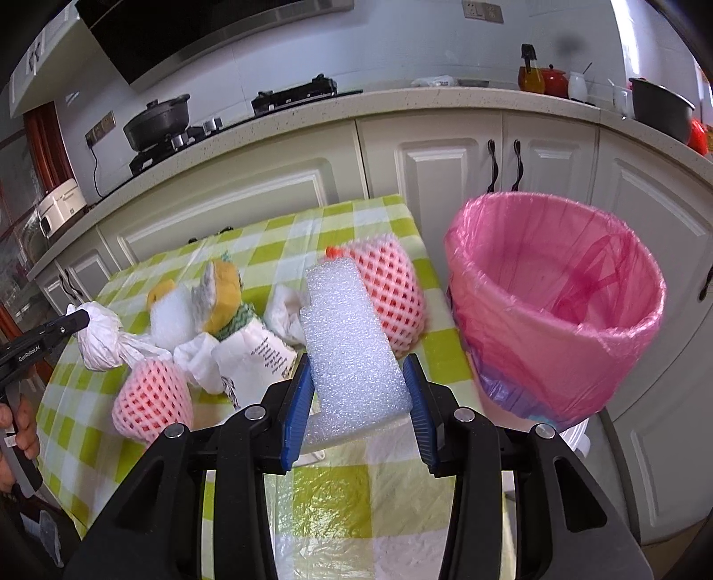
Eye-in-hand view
[INFO] camera-to-surface at (380, 134) distance: 44.7 cm
[INFO] the surface at (227, 437) depth: 6.3 cm
[INFO] the surface at (483, 97) minus the surface at (375, 385) depth: 26.1 cm
[INFO] farther one between the surface at (208, 246) and the surface at (534, 341): the surface at (208, 246)
